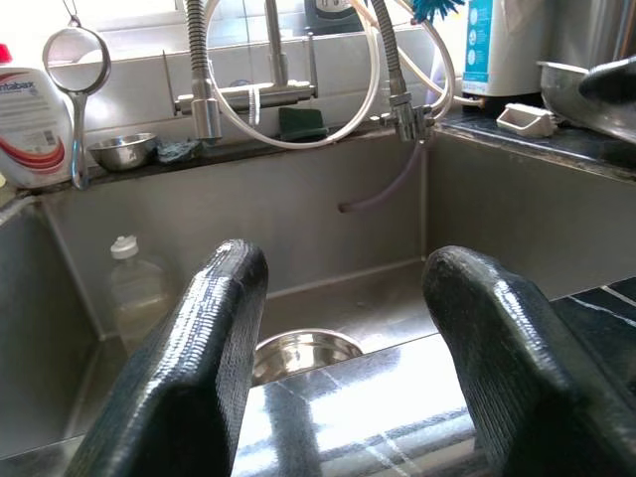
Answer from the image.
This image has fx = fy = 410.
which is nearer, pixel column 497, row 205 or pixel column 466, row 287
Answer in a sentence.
Pixel column 466, row 287 is closer.
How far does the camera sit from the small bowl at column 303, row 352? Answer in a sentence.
The camera is 48.8 cm from the small bowl at column 303, row 352.
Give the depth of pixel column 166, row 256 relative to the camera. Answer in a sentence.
I'd estimate 55.8 cm.
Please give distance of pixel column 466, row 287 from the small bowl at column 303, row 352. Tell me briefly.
Somewhere around 43.1 cm.
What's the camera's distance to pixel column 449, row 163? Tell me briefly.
Around 54.4 cm.
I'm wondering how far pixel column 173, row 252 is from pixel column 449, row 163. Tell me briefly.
About 40.3 cm.
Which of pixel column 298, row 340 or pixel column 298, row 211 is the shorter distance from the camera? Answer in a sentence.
The nearer one is pixel column 298, row 340.
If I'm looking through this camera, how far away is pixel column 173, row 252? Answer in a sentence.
I'd estimate 55.8 cm.
